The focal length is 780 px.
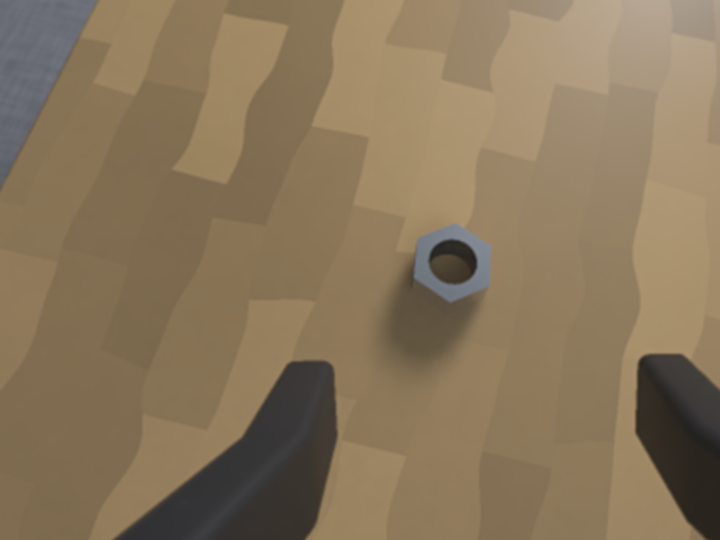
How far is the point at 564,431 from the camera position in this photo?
0.839 ft

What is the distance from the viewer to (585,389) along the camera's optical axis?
261 mm

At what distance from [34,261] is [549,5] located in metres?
0.227

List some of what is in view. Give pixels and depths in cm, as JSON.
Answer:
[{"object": "nut", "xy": [457, 248], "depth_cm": 27.3}]

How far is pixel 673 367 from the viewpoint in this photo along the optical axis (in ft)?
0.452

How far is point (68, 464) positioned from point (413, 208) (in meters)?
0.142

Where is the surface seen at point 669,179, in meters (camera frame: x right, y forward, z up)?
(0.120, 0.292, 0.035)

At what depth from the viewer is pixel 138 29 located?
0.315m

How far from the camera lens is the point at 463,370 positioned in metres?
0.263

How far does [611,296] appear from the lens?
27.4cm

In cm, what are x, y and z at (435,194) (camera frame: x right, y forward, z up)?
(2.9, 28.8, 2.8)

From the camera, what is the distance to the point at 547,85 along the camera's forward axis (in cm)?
30.8

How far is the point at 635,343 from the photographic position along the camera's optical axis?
0.267m

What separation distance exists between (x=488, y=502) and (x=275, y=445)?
0.485ft
